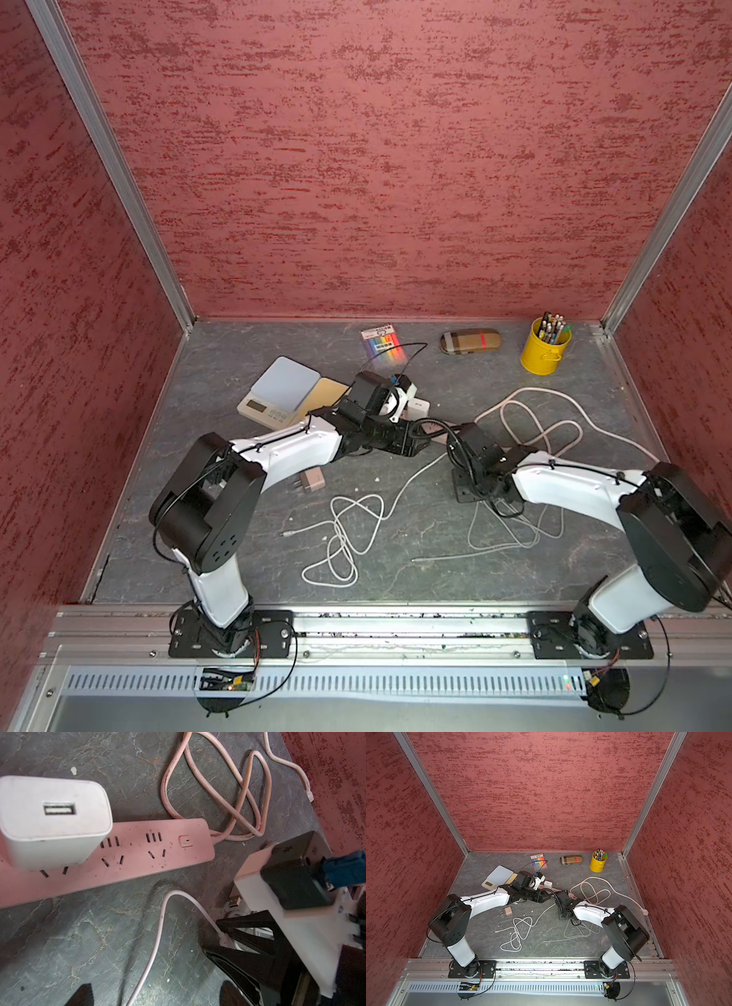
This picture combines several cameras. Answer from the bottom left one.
Check the wrist cam and decide if the hand goes up or down to aim at the white USB adapter at (51,819).
[A] up
[B] down
Answer: A
In this wrist-cam shot, is the white USB adapter at (51,819) right of the fingers?
[A] Yes
[B] No
Answer: B
depth from camera for the white USB adapter at (51,819)
[A] 88 millimetres
[B] 135 millimetres
[C] 57 millimetres
[D] 37 millimetres
Answer: A
